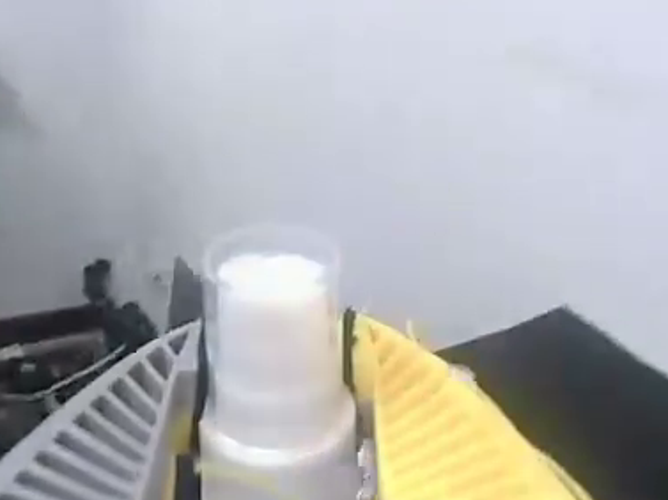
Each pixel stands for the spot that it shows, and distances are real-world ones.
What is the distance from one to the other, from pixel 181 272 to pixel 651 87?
1.07 meters

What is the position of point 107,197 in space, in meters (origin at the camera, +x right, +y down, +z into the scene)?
(-0.522, -0.120, 1.838)

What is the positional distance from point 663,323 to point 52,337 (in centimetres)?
133.9

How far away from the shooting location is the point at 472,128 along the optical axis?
0.93 m

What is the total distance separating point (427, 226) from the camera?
39.97 inches

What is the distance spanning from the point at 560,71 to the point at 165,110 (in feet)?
3.00

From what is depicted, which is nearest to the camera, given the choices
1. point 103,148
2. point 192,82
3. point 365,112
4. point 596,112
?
point 596,112

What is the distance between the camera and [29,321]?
1.78 meters

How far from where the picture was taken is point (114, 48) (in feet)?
5.53

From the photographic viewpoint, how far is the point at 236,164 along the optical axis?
1364 mm

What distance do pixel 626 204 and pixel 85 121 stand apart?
1285 millimetres

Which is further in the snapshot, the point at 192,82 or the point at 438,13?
the point at 192,82

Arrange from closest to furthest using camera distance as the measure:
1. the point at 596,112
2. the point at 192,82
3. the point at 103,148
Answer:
the point at 596,112 < the point at 192,82 < the point at 103,148

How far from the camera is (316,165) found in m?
1.19

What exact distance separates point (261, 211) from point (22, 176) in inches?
27.95

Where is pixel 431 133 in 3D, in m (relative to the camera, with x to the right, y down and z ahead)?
(0.120, -0.142, 0.984)

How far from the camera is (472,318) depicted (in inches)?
38.06

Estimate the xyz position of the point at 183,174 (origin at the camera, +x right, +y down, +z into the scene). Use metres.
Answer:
(-0.289, -0.144, 1.531)

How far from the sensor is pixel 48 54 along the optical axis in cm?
167.8

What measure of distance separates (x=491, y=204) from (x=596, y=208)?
5.41 inches

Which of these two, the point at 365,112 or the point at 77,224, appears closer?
the point at 365,112

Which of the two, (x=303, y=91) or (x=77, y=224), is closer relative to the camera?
(x=303, y=91)

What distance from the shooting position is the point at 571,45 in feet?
2.65
